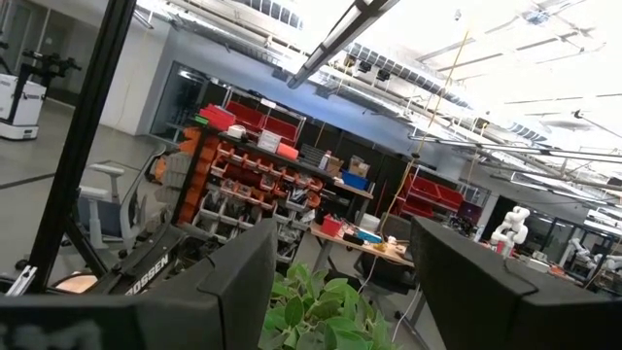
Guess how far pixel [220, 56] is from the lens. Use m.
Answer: 5.17 metres
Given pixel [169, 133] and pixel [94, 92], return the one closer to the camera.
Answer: pixel [94, 92]
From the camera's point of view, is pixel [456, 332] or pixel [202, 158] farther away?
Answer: pixel [202, 158]
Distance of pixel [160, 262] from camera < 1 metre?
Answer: yep
